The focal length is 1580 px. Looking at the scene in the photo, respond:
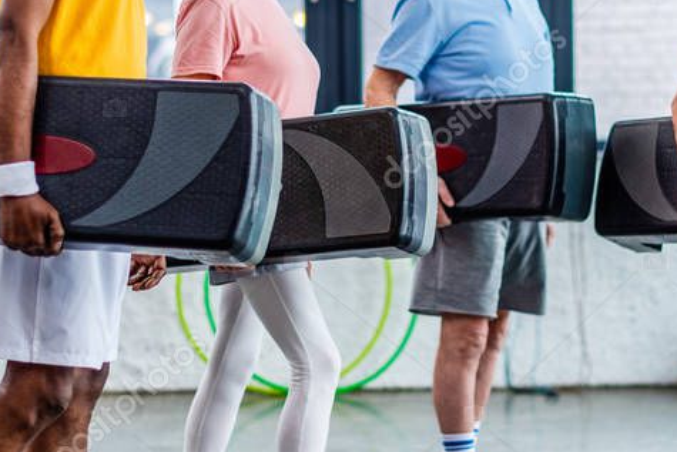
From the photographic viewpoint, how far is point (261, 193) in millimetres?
2048

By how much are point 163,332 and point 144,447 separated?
117cm

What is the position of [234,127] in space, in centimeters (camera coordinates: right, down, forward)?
(-13, -13, 204)

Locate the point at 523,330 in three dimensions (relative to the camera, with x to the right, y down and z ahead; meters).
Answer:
(0.64, 0.36, 5.46)

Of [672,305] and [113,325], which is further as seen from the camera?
[672,305]

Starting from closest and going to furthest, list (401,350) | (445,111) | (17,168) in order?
(17,168), (445,111), (401,350)

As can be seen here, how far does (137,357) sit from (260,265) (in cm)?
291

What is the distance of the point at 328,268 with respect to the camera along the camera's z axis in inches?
215

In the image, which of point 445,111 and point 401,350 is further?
point 401,350

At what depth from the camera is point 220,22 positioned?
2.71 m

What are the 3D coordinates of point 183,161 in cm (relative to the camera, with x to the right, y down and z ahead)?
(-20, -8, 204)

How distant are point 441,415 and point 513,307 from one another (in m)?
0.31

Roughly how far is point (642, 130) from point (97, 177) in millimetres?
1367

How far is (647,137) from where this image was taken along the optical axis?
120 inches

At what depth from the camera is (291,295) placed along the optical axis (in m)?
2.71

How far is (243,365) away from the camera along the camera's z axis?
2.90 metres

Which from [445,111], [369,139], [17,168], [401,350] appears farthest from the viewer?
[401,350]

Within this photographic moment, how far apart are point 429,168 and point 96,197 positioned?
0.66 meters

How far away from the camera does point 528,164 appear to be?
304cm

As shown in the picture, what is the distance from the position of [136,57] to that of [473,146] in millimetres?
1018

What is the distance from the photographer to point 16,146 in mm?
2023

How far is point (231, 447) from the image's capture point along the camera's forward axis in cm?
435
